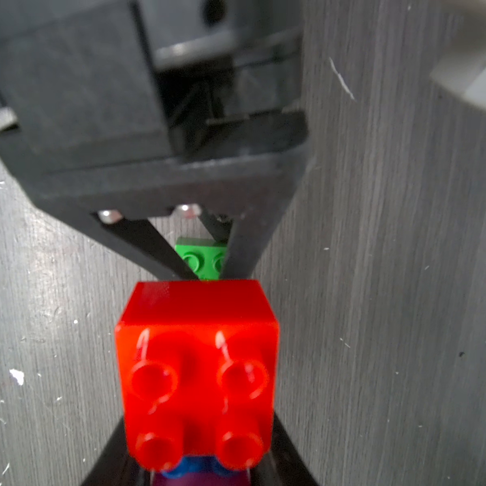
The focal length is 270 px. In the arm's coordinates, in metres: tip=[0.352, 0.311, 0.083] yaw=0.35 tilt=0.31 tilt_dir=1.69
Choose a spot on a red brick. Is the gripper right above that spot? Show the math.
Red brick: at (196, 369)
Where the gripper would land: (203, 316)
Gap right in the image ~ -0.007 m
Gap up in the image ~ 0.031 m, after correcting for the viewing angle (in raw pixels, the point is below the landing spot)
Image right, in the arm's axes = (cos(yaw), sin(yaw)) = (cos(0.35), sin(0.35)) = (0.939, 0.343)
Image up, in the arm's axes = (-sin(yaw), cos(yaw)) = (-0.343, 0.939)
Move = gap right * image right + gap up * image up = -0.007 * (0.939, 0.343) + 0.031 * (-0.343, 0.939) = (-0.017, 0.027) m
Goal = tip + move = (0.352, 0.311) + (-0.017, 0.027) = (0.335, 0.338) m
Length of the move = sqrt((-0.017)**2 + 0.027**2) = 0.032 m
Lined up (within 0.02 m)? 0.032 >= 0.02, so no
